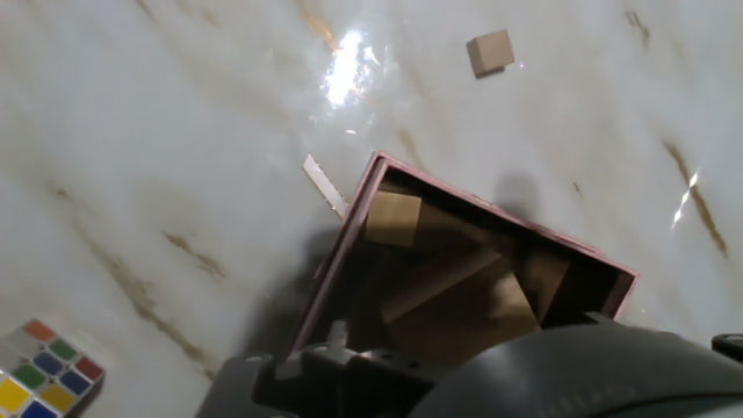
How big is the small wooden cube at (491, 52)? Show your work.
Actual size ≈ 2.5 cm
Edges: (470, 59), (511, 47)
Apparent size = √((511 - 470)² + (59 - 47)²) = 43 px
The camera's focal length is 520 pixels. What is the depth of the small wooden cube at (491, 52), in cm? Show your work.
Distance from the camera = focal length × actual size / apparent size = 520 × 2.5 / 43 = 30.2 cm
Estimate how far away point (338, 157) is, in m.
0.328
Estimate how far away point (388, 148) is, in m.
0.329
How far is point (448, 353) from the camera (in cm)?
22.7
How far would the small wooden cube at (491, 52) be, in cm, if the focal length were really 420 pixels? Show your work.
Distance from the camera = focal length × actual size / apparent size = 420 × 2.5 / 43 = 24.4 cm
